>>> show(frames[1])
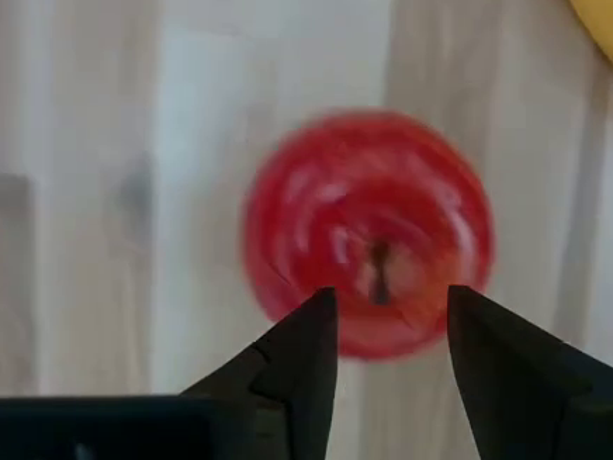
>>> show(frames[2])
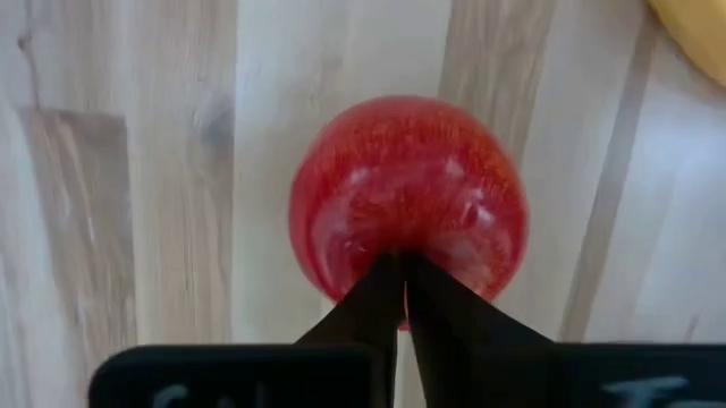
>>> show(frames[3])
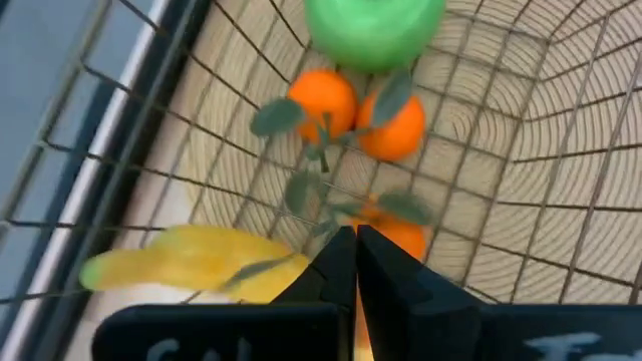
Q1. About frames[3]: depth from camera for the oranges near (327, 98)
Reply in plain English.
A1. The distance between the camera and the oranges near (327, 98) comes out to 18.0 centimetres.

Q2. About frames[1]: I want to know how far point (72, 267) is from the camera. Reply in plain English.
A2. The camera sees point (72, 267) at a depth of 18.7 centimetres.

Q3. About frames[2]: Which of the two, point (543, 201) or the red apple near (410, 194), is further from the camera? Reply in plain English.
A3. Comparing point (543, 201) with the red apple near (410, 194), the object at greater depth is point (543, 201).

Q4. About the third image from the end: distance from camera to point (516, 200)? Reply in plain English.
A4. Relative to the camera, point (516, 200) sits at a depth of 19.4 centimetres.

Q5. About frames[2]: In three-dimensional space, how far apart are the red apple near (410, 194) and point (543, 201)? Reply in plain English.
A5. The red apple near (410, 194) and point (543, 201) are 11.3 centimetres apart.

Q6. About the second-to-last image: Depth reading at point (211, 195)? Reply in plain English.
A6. The distance between the lens and point (211, 195) is 16.4 centimetres.

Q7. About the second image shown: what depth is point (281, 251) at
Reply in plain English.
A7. Along the camera's viewing axis, point (281, 251) is 17.5 centimetres out.

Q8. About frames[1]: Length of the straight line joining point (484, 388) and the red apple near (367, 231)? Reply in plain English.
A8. The Euclidean distance from point (484, 388) to the red apple near (367, 231) measures 5.6 centimetres.

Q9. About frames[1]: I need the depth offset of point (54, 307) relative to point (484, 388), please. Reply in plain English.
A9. Compared with point (484, 388), point (54, 307) is farther from the lens by 10.8 centimetres.

